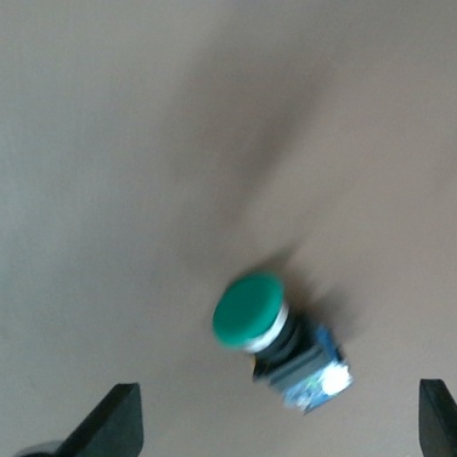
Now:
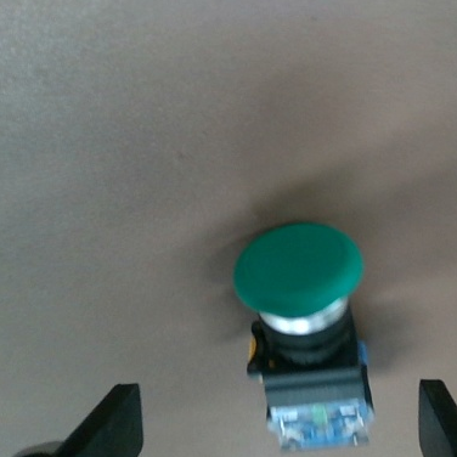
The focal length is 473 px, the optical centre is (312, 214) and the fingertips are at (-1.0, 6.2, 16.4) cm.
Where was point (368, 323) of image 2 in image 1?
[324, 310]
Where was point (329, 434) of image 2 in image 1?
[325, 390]
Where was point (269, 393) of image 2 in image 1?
[274, 384]
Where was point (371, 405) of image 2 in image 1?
[344, 359]
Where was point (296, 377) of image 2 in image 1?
[283, 368]
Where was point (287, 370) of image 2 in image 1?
[275, 367]
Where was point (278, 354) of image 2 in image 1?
[265, 360]
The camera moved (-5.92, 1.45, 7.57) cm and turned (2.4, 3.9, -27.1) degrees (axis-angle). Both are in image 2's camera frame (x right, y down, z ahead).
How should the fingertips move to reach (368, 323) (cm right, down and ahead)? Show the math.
Match in image 1: (324, 310)
Lens distortion: small
Corrected for the turn = (324, 310) rotated by (-2.4, -3.9, 27.1) degrees = (243, 318)
Shift in x = 243 - 368 = -125 px
Pixels from centre = 243 - 312 = -69 px
Depth = (focal length × move right - pixels from centre × move ahead) / shift = (473 × (-5.92) - (-69) × 7.57) / (-125) = (-2800.16 - (-522.33)) / (-125) = -2277.83 / (-125) = 18.2 cm
Right of the camera = (x - centre x) × depth / focal length = (368 - 312) × 18.2 / 473 = 2.2 cm
Down from the camera = (y - centre y) × depth / focal length = (323 - 214) × 18.2 / 473 = 4.2 cm
From the fingertips = (right, down, depth) - fingertips = (2.2, 4.2, 18.2) - (-1.0, 6.2, 16.4) = (3.2, -2.0, 1.8) cm
Is that point where the fingertips would close? no
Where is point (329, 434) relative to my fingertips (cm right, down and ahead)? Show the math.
Match in image 1: (325, 390)
Lens distortion: small
Corrected for the turn = (325, 390) rotated by (-2.4, -3.9, 27.1) degrees = (206, 392)
Shift in x = 206 - 329 = -123 px
Pixels from centre = 206 - 312 = -106 px
Depth = (focal length × move right - pixels from centre × move ahead) / shift = (473 × (-5.92) - (-106) × 7.57) / (-123) = (-2800.16 - (-802.42)) / (-123) = -1997.74 / (-123) = 16.2 cm
Right of the camera = (x - centre x) × depth / focal length = (329 - 312) × 16.2 / 473 = 0.6 cm
Down from the camera = (y - centre y) × depth / focal length = (434 - 214) × 16.2 / 473 = 7.5 cm
From the fingertips = (right, down, depth) - fingertips = (0.6, 7.5, 16.2) - (-1.0, 6.2, 16.4) = (1.6, 1.3, -0.2) cm
Is that point where the fingertips would close? maybe
